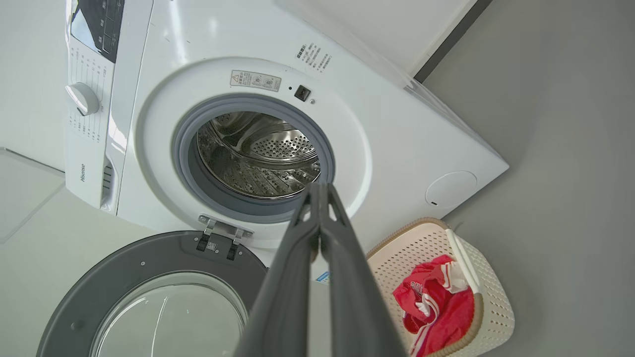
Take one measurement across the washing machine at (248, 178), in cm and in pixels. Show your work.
Actual size ≈ 95.5 cm
Edges: (66, 178), (495, 178)
Size in pixels = 495 − 66 = 429 px
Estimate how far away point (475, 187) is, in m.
0.548
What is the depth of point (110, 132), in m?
0.467
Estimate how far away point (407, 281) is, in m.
0.597
